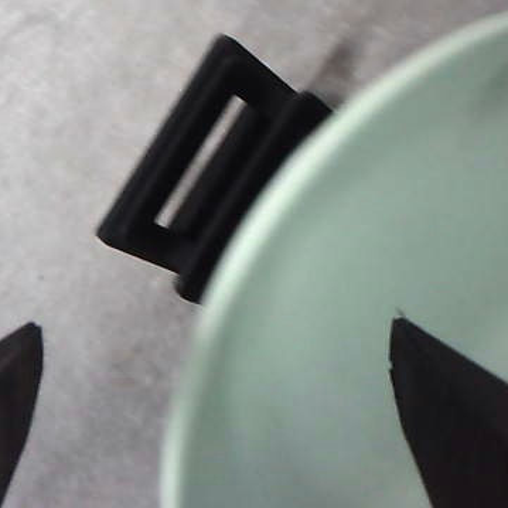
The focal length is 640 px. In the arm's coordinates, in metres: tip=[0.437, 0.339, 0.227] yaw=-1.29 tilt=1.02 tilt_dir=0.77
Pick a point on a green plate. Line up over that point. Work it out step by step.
Green plate: at (474, 198)
Spot straight below the gripper: (227, 345)
Error right in the image ≈ 0.039 m
Error up in the image ≈ 0.042 m
Image right, in the arm's axes = (cos(yaw), sin(yaw)) = (cos(-1.29), sin(-1.29)) = (0.277, -0.961)
Image up, in the arm's axes = (-sin(yaw), cos(yaw)) = (0.961, 0.277)
Move = error right × image right + error up × image up = 0.039 × (0.277, -0.961) + 0.042 × (0.961, 0.277) = (0.051, -0.026) m
New position = tip + move = (0.437, 0.339) + (0.051, -0.026) = (0.488, 0.313) m
Distance to move = √(0.051² + (-0.026)²) = 0.057 m
Lined up before moving (within 0.02 m)? 0.057 ≥ 0.02, so no
